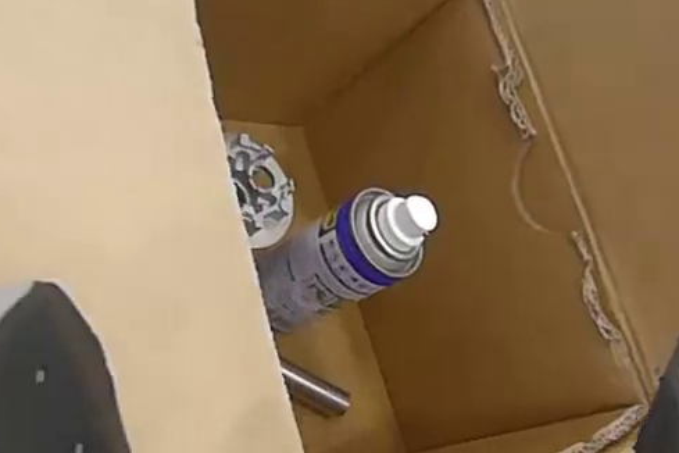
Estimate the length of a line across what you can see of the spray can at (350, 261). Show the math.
Real size ≈ 4.1 cm
Edge pixels: (327, 217), (368, 296)
Size in the image = √((368 − 327)² + (296 − 217)²) = 89 px
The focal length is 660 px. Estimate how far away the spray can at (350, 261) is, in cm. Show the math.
Depth = focal length × real size ÷ size in the image = 660 × 4.1 ÷ 89 = 30.4 cm
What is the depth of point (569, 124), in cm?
32.2
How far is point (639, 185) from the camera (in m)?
0.308
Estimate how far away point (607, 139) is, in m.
0.314
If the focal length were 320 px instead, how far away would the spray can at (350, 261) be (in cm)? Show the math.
Depth = focal length × real size ÷ size in the image = 320 × 4.1 ÷ 89 = 14.7 cm
